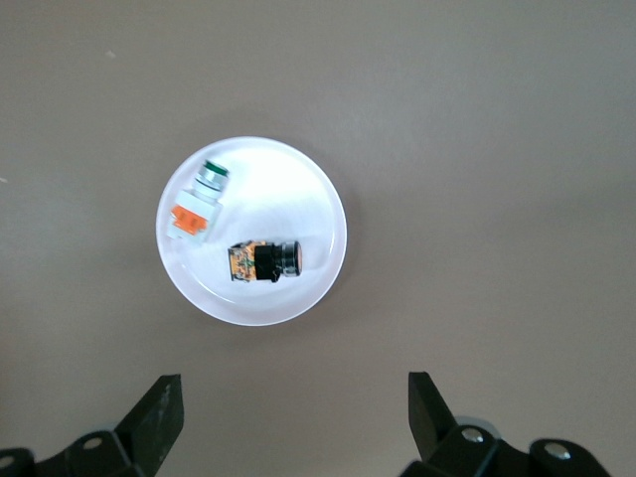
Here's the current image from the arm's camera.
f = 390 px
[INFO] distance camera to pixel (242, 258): 14.4 in
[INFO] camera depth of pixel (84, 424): 16.8 in
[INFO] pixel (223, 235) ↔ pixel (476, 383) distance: 12.3 in
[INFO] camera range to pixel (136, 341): 16.1 in
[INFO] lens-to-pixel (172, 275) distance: 14.9 in
